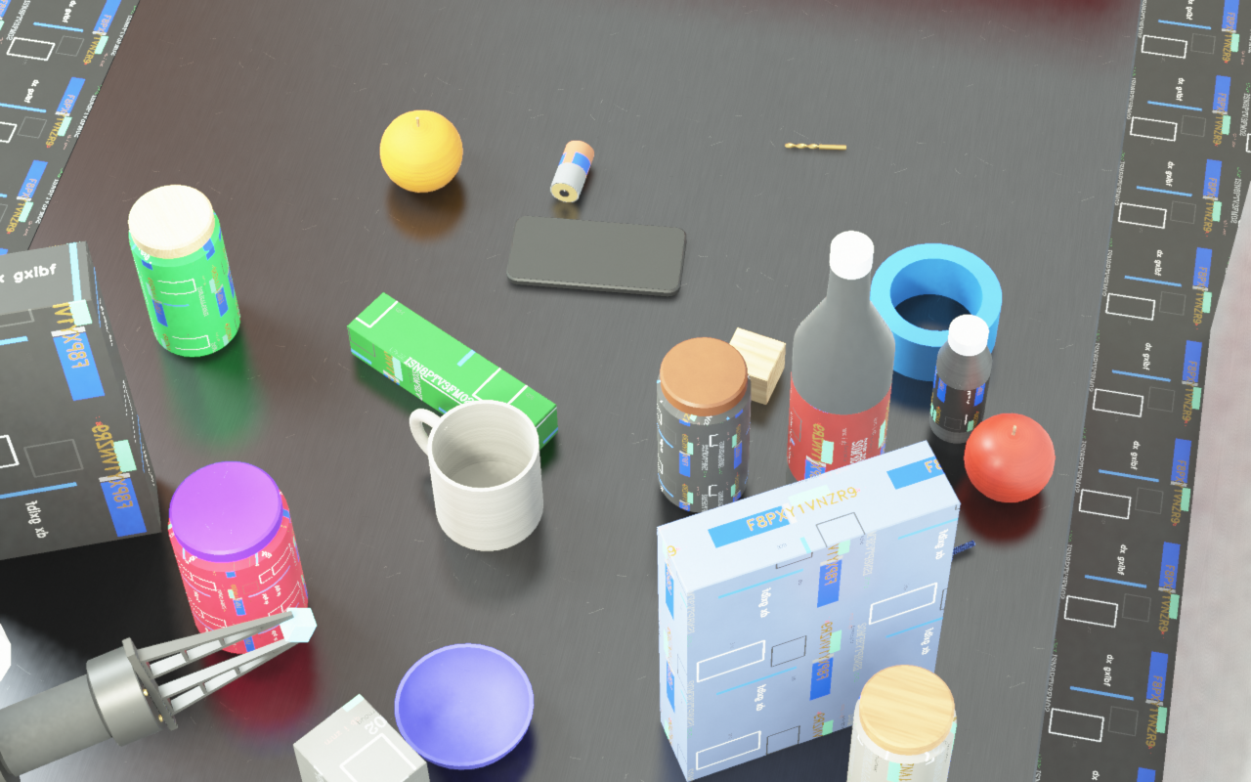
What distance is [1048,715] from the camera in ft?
9.827

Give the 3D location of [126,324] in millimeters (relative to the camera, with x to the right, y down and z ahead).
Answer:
(-421, -56, 2201)

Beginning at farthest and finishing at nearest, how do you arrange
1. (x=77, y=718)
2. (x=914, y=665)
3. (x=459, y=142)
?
(x=459, y=142) → (x=914, y=665) → (x=77, y=718)

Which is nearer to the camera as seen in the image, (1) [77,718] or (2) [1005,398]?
(1) [77,718]

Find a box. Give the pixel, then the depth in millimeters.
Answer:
[440, 365], 2120 millimeters

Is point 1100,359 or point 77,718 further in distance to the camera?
point 1100,359

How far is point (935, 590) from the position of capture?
1843 mm

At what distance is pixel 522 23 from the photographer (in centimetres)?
239.6

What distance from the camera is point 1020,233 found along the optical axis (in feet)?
7.350

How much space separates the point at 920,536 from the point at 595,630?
34.1 cm

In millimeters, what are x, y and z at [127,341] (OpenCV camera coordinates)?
(-418, -41, 2190)

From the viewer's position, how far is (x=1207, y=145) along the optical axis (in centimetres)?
349.7

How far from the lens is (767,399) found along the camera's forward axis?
7.007 feet

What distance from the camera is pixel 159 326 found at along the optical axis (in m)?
2.153

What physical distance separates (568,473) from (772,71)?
471mm

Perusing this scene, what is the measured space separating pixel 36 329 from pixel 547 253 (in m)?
0.522

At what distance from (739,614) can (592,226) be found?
568mm

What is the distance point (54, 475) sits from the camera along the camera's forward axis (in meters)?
1.988
